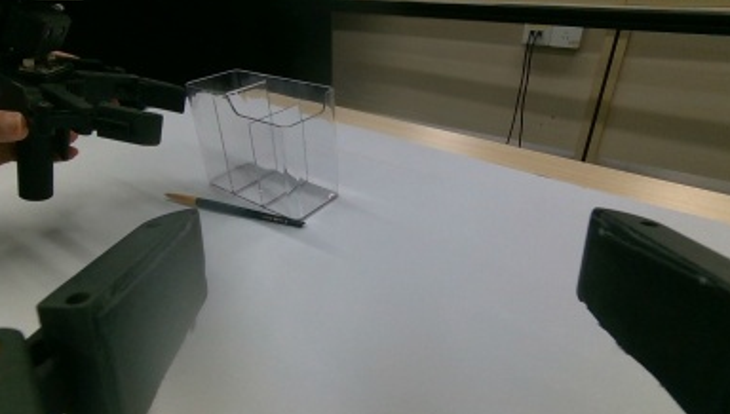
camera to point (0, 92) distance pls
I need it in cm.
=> 26.1
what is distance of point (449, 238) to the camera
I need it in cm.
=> 32.5
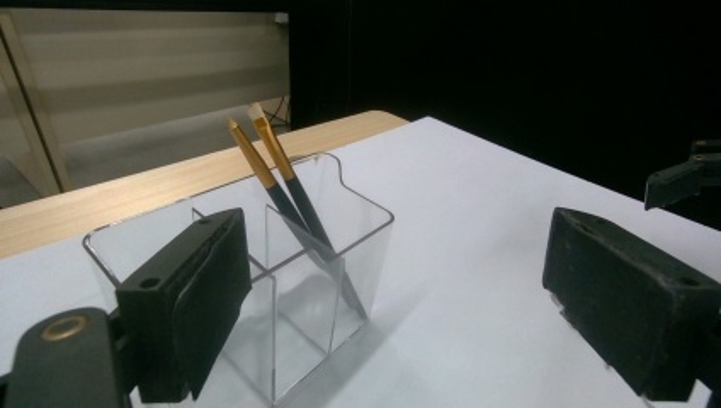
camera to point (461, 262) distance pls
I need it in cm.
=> 31.0
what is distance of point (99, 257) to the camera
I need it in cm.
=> 12.8
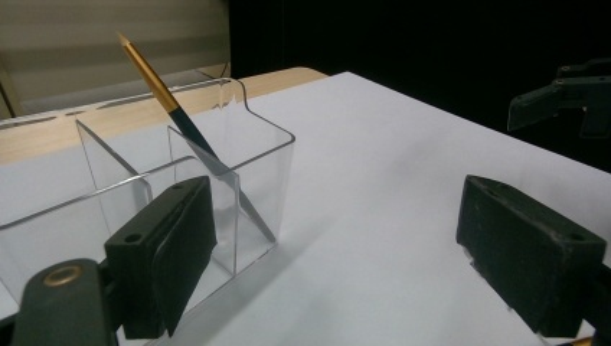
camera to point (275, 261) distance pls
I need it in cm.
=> 20.8
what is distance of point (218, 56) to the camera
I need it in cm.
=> 173.6
